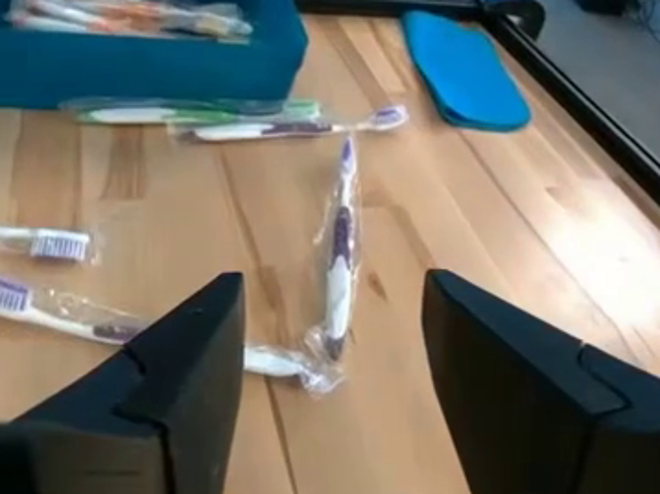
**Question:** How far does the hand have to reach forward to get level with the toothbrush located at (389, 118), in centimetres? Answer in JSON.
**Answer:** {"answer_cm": 39}

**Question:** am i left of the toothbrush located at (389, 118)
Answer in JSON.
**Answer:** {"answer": true}

